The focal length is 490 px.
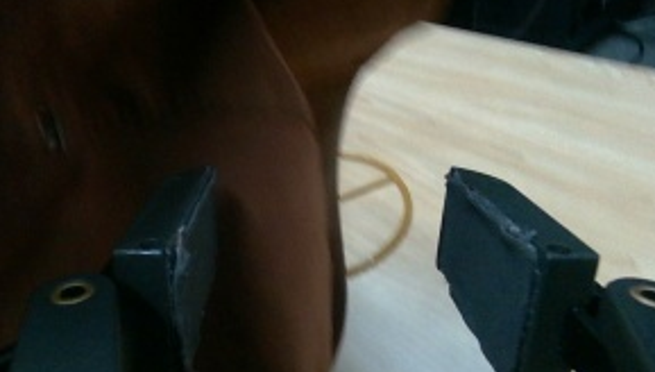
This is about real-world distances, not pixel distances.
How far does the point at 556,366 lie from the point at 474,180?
0.035m

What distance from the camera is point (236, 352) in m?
0.129

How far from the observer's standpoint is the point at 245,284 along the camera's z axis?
120 millimetres

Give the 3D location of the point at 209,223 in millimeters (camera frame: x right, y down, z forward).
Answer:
(-22, 7, 90)

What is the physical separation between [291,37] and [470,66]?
0.483 metres

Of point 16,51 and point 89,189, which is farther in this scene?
point 89,189

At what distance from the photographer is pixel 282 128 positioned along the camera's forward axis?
13.7 centimetres

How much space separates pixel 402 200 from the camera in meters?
0.419

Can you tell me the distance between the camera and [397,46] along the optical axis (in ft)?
2.164

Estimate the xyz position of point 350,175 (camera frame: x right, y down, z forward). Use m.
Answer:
(0.020, -0.009, 0.458)

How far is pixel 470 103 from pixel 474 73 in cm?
6.4

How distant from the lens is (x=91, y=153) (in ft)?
0.409

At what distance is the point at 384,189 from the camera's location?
1.427 ft

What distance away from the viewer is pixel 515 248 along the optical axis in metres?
0.078

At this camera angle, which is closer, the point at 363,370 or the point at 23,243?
the point at 23,243

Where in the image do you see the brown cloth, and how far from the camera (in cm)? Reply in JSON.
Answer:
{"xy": [28, 139], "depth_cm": 11.9}

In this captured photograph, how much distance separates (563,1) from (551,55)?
1137mm

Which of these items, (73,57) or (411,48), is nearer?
(73,57)
